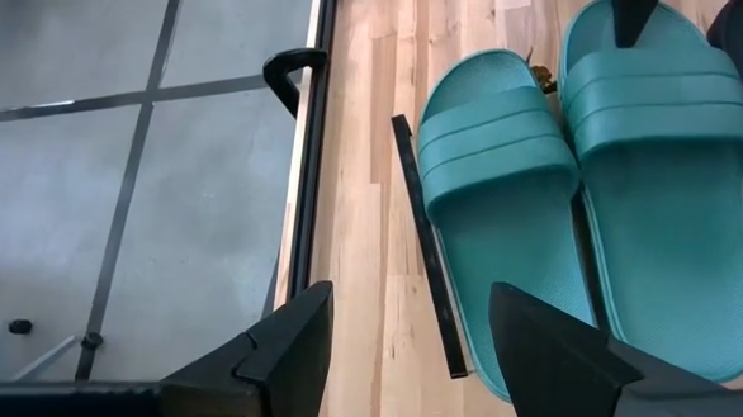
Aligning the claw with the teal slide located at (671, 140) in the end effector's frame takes 16.0 centimetres right and 2.4 centimetres up.
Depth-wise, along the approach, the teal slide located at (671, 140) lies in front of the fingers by 14.7 centimetres.
